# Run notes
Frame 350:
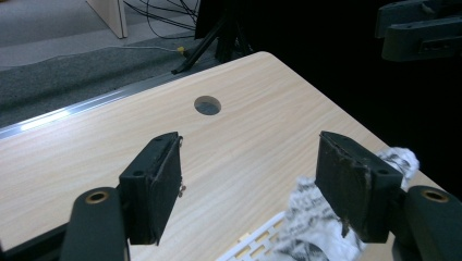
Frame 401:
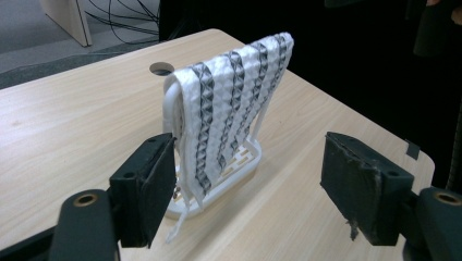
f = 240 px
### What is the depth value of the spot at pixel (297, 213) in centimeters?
About 32.2 cm.

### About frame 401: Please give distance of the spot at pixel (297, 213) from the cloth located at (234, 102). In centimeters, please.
About 20.4 cm apart.

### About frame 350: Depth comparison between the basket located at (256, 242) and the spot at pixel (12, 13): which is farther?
It would be the spot at pixel (12, 13).

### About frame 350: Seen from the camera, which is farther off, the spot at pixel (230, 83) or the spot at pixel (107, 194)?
The spot at pixel (230, 83).

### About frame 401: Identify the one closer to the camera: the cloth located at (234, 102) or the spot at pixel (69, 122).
It looks like the cloth located at (234, 102) is nearer.

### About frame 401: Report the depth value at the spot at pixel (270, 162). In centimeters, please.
37.3 cm from the camera.

